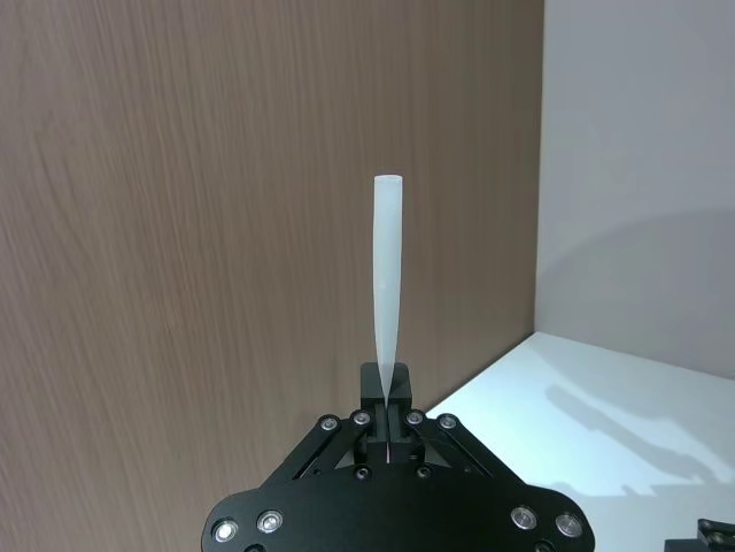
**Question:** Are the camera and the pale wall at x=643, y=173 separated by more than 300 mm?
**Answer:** Yes.

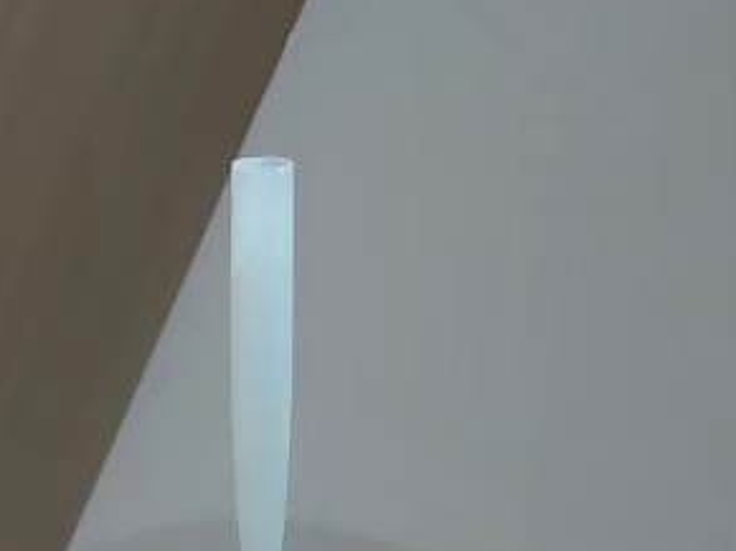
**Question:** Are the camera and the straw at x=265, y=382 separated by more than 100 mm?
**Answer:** Yes.

